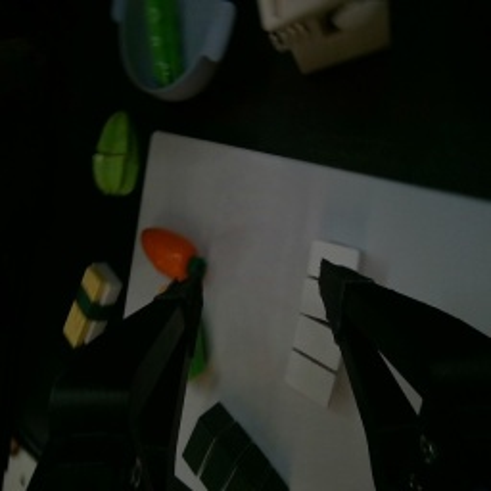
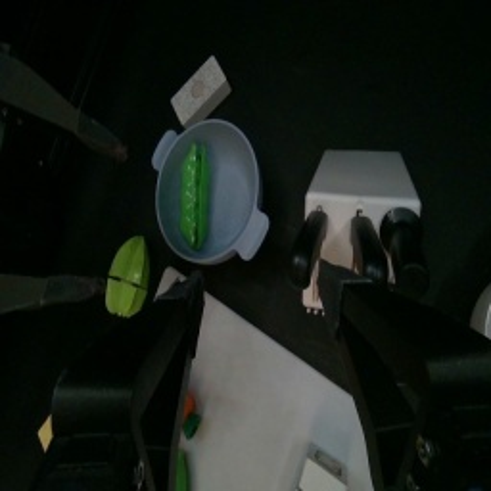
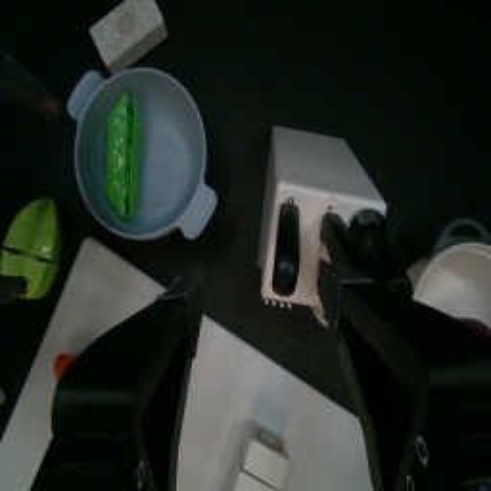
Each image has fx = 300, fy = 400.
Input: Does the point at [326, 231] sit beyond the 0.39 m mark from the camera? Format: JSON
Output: {"value": false}
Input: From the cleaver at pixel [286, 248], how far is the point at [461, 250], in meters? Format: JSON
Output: {"value_m": 0.216}
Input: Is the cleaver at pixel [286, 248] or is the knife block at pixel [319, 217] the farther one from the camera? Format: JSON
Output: {"value": "knife block"}
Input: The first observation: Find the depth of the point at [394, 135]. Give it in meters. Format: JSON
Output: {"value_m": 0.248}
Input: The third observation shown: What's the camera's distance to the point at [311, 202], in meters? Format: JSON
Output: {"value_m": 0.192}
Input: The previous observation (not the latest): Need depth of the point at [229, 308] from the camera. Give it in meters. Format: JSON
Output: {"value_m": 0.356}
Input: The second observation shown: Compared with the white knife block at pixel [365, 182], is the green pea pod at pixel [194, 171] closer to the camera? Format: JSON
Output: {"value": false}
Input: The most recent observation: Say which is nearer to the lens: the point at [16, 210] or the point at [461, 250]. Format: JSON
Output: {"value": "point at [461, 250]"}
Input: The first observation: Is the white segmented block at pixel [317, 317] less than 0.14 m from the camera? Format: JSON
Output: {"value": false}
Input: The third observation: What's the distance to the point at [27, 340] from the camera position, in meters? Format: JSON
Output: {"value_m": 0.315}
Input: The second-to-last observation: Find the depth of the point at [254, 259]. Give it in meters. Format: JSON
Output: {"value_m": 0.357}
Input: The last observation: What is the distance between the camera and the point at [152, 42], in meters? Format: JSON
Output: {"value_m": 0.342}
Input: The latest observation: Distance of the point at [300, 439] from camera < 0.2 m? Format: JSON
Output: {"value": false}
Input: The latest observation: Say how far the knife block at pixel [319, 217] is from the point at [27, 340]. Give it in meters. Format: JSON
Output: {"value_m": 0.316}
